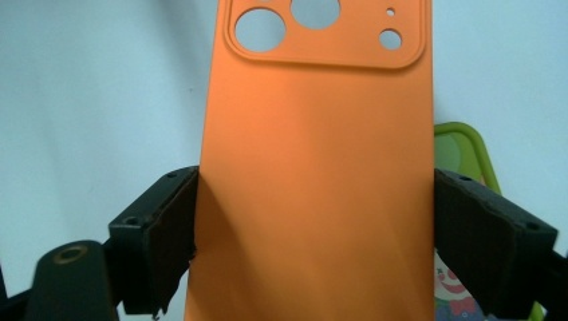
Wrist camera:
What is the depth value of the orange case @ (x=315, y=154)? Roughly is fine.
=> 3 inches
Tell me the distance between the camera and the surface at (x=83, y=26). Roughly is fine.
=> 7 inches
Check if the surface at (x=119, y=20) is closer to camera than the surface at (x=215, y=238).
=> no
The surface at (x=75, y=126) is how far from the camera? Roughly is fine.
=> 7 inches
